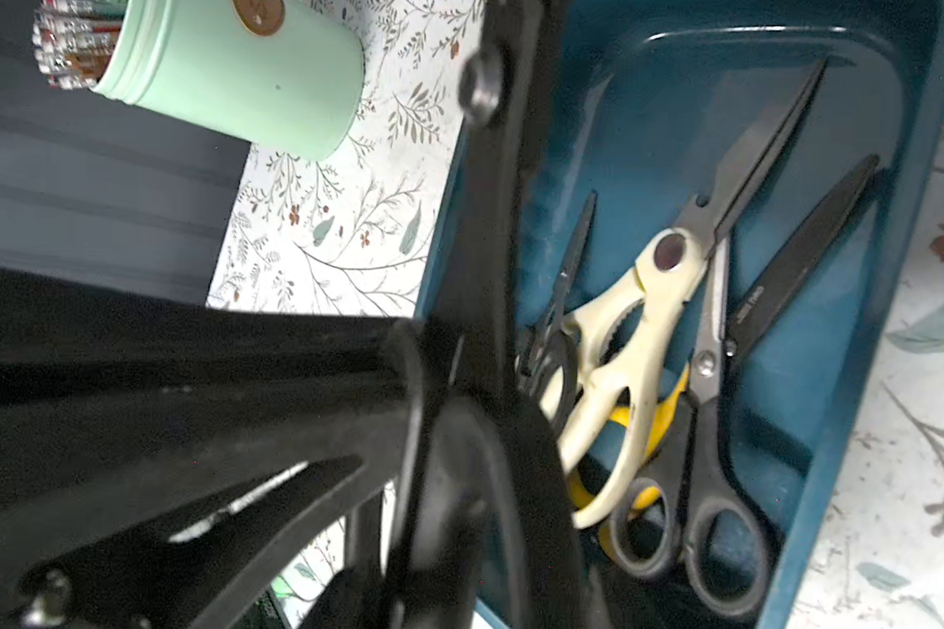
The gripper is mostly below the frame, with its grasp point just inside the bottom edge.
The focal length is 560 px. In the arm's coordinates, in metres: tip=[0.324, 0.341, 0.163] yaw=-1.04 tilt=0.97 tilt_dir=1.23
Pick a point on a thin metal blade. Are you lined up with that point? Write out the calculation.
Thin metal blade: at (803, 250)
Going straight down, the gripper lands at: (488, 597)
Gap right in the picture ≈ 0.022 m
Gap up in the picture ≈ 0.083 m
Picture right, in the arm's axes = (cos(yaw), sin(yaw)) = (cos(-1.04), sin(-1.04)) = (0.506, -0.862)
Picture up, in the arm's axes = (-sin(yaw), cos(yaw)) = (0.862, 0.506)
Move = gap right × picture right + gap up × picture up = 0.022 × (0.506, -0.862) + 0.083 × (0.862, 0.506) = (0.083, 0.023) m
Goal = tip + move = (0.324, 0.341) + (0.083, 0.023) = (0.407, 0.364) m
Length of the move = √(0.083² + 0.023²) = 0.086 m
Lined up (within 0.02 m)? 0.086 ≥ 0.02, so no
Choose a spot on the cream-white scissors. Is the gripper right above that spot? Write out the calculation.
Cream-white scissors: at (655, 288)
Going straight down, the gripper lands at: (488, 597)
Gap right in the picture ≈ -0.032 m, ignoring height (the point only appears right of the landing spot because of the viewpoint)
Gap up in the picture ≈ 0.077 m
Picture right, in the arm's axes = (cos(yaw), sin(yaw)) = (cos(-1.04), sin(-1.04)) = (0.506, -0.862)
Picture up, in the arm's axes = (-sin(yaw), cos(yaw)) = (0.862, 0.506)
Move = gap right × picture right + gap up × picture up = -0.032 × (0.506, -0.862) + 0.077 × (0.862, 0.506) = (0.050, 0.067) m
Goal = tip + move = (0.324, 0.341) + (0.050, 0.067) = (0.374, 0.408) m
Length of the move = √(0.050² + 0.067²) = 0.084 m
Lined up (within 0.02 m)? 0.084 ≥ 0.02, so no
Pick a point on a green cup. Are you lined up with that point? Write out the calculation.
Green cup: at (231, 57)
Going straight down, the gripper lands at: (488, 597)
Gap right in the picture ≈ -0.271 m
Gap up in the picture ≈ 0.236 m
Picture right, in the arm's axes = (cos(yaw), sin(yaw)) = (cos(-1.04), sin(-1.04)) = (0.506, -0.862)
Picture up, in the arm's axes = (-sin(yaw), cos(yaw)) = (0.862, 0.506)
Move = gap right × picture right + gap up × picture up = -0.271 × (0.506, -0.862) + 0.236 × (0.862, 0.506) = (0.066, 0.353) m
Goal = tip + move = (0.324, 0.341) + (0.066, 0.353) = (0.390, 0.694) m
Length of the move = √(0.066² + 0.353²) = 0.359 m
Lined up (within 0.02 m)? 0.359 ≥ 0.02, so no
